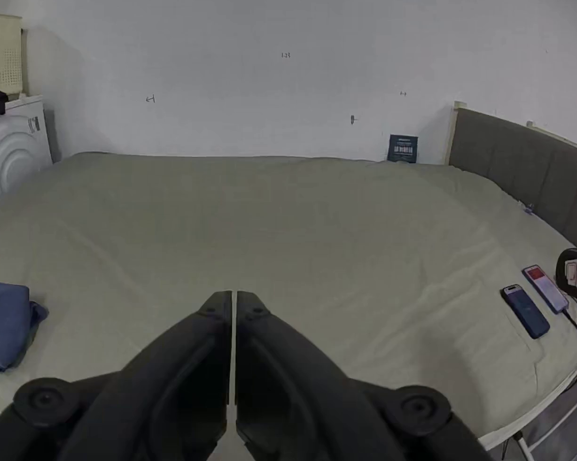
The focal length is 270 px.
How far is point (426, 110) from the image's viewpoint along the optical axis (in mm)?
1205

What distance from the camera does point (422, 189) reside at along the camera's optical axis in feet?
3.04

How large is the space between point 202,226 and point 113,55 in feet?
3.41

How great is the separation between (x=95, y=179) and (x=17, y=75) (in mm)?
901

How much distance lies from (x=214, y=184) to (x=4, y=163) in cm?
94.7

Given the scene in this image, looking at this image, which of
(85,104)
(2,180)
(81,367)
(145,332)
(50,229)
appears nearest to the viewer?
(81,367)

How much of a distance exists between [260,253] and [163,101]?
95.2 centimetres

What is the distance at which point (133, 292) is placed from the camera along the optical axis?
40.5 centimetres

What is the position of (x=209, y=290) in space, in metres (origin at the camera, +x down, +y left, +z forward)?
(0.108, 0.132, 0.444)

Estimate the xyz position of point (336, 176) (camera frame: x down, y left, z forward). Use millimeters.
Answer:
(-196, -184, 980)

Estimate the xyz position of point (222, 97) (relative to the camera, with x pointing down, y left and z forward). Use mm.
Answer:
(-596, 288, 1067)

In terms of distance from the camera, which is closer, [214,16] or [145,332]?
[145,332]

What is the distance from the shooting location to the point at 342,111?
116.6cm

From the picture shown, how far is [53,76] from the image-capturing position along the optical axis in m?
0.84

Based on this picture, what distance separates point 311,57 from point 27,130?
1.39m

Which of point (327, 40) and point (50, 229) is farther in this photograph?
point (327, 40)

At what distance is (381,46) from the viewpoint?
3.342 feet

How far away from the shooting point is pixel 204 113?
1.09 m

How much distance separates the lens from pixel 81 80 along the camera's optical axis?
0.90 metres

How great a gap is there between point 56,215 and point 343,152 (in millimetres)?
1224

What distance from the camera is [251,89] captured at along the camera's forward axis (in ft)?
3.50

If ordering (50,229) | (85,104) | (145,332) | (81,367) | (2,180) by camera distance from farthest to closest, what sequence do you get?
(85,104)
(2,180)
(50,229)
(145,332)
(81,367)

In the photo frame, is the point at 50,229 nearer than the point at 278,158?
Yes
